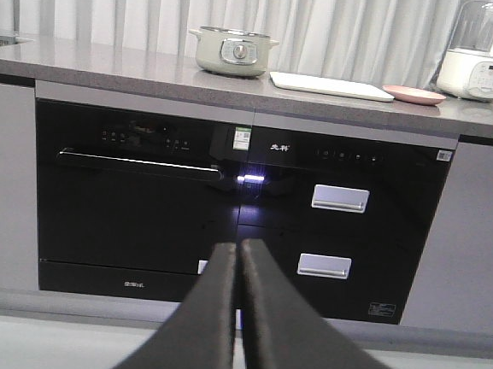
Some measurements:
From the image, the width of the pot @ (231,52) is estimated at thirteen centimetres.
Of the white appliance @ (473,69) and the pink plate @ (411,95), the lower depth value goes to the pink plate.
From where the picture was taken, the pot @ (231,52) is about one hundred thirty-one centimetres away.
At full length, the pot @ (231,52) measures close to twenty-three centimetres.
